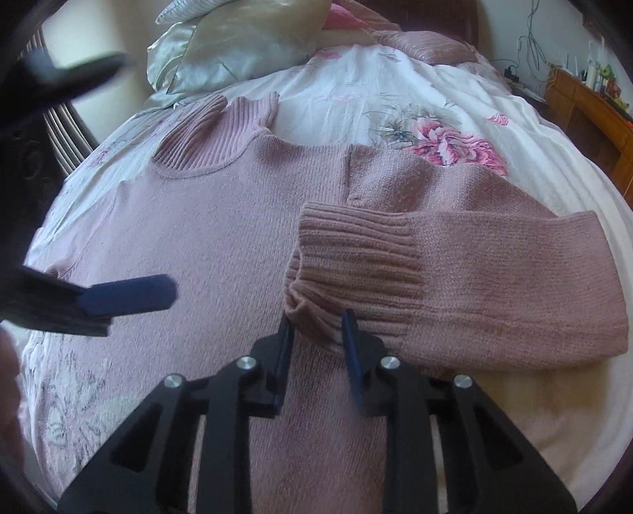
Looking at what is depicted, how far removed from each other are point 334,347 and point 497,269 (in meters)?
0.098

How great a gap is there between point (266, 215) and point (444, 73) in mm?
658

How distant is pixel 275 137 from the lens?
214 mm

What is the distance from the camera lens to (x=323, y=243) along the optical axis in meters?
0.125

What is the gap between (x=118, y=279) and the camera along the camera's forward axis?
16.4 cm

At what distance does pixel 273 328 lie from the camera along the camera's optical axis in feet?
0.445

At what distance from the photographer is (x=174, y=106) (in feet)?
1.728

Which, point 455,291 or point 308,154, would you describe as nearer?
point 455,291

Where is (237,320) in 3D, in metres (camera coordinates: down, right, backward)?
(0.038, -0.049, -0.141)

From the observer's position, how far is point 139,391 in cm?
12.3

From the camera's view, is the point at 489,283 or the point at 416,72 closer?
the point at 489,283

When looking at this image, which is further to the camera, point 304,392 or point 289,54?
point 289,54

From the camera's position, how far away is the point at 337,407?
0.108 m

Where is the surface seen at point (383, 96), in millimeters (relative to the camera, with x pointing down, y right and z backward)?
(-262, 107, -317)

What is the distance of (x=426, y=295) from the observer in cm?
11.4

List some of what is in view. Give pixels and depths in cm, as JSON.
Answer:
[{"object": "ribbed cuff", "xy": [356, 269], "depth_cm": 12.3}, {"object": "bed", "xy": [395, 99], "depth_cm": 30.6}, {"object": "pink sweater", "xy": [221, 237], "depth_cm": 17.4}]

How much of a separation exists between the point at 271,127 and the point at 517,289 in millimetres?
313

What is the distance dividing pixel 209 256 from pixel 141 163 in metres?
0.339
